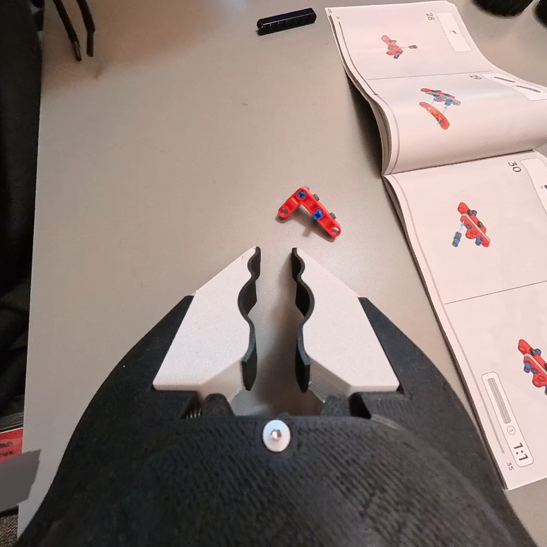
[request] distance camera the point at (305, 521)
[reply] 39 mm
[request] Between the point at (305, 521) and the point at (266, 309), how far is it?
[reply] 108 mm
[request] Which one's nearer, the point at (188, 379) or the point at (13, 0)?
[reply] the point at (188, 379)
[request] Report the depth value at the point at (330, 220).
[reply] 151 mm
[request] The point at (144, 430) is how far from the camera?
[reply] 54 mm
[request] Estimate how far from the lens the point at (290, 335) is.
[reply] 141 mm
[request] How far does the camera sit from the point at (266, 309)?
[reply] 145 mm
